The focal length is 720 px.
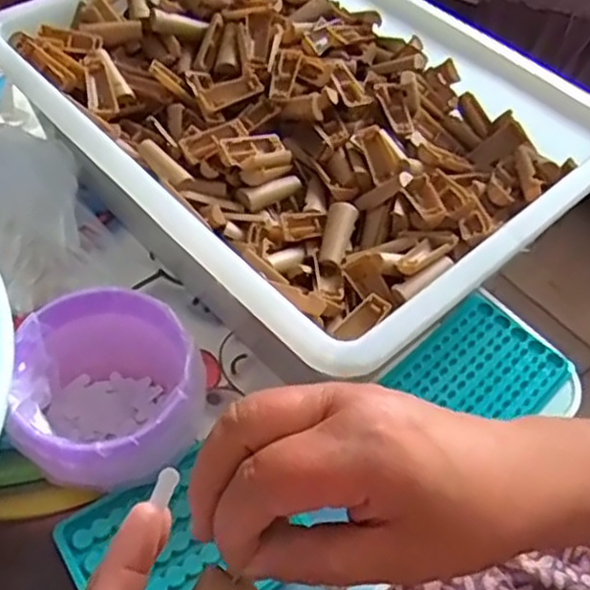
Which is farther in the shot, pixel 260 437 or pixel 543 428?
pixel 543 428

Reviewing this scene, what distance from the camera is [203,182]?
20.45 inches

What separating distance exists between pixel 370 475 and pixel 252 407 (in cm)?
4.8

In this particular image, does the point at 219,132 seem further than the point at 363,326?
Yes

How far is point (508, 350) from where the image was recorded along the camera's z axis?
1.778 feet

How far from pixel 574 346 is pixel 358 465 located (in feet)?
3.438

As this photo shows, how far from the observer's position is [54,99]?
0.505 meters

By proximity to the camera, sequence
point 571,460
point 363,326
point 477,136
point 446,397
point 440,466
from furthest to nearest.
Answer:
point 477,136 → point 446,397 → point 363,326 → point 571,460 → point 440,466

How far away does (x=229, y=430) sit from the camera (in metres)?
0.256

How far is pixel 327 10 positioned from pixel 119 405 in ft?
1.250

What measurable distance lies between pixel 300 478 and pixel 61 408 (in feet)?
0.941

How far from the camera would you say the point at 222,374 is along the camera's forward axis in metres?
0.523

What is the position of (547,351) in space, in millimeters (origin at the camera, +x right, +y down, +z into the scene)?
(187, 42, 539)

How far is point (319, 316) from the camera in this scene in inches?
17.53

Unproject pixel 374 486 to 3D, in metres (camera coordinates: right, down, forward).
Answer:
(0.026, 0.064, 0.241)

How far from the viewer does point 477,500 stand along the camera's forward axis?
25.2 cm

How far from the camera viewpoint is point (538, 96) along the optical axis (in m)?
0.562

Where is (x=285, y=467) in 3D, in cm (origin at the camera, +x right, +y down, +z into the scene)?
(-0.3, 5.8, 24.2)

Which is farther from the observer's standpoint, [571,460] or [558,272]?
[558,272]

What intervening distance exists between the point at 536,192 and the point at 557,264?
78.5 centimetres

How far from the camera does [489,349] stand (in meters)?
0.541

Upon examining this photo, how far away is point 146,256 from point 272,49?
0.197m

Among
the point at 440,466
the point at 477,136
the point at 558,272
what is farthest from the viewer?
the point at 558,272
